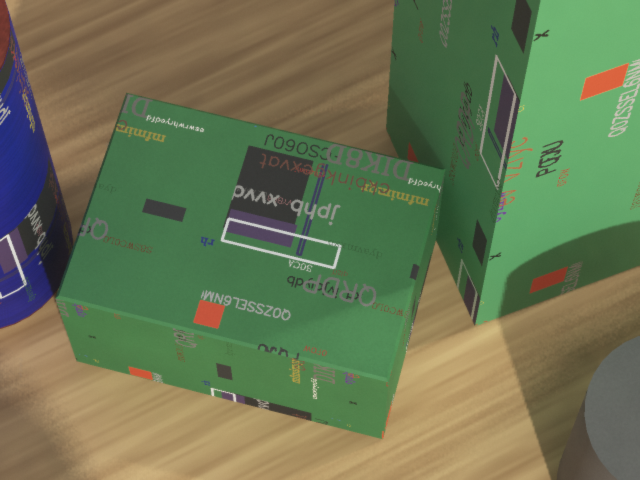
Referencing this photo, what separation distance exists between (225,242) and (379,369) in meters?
0.054

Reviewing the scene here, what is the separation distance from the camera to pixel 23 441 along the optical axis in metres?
0.552

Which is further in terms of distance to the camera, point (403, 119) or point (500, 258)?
point (403, 119)

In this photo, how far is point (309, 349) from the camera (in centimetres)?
51.0

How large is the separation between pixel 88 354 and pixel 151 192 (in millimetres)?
55

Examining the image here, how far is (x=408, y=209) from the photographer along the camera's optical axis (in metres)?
0.525

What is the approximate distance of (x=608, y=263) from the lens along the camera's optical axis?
560mm

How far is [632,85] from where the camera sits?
0.452 meters

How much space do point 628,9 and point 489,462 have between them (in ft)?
0.577

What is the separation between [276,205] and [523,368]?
9.1 cm

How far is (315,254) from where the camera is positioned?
520mm

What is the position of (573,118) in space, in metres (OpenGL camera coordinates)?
(0.059, 0.028, -0.456)

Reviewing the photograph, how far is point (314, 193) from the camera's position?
0.527 metres

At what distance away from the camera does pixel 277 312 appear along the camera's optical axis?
0.514 metres

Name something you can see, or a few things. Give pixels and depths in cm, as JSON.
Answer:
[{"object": "box", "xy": [252, 264], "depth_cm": 51.9}]

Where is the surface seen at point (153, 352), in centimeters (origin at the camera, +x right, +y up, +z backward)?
(-4.5, -3.1, -53.5)
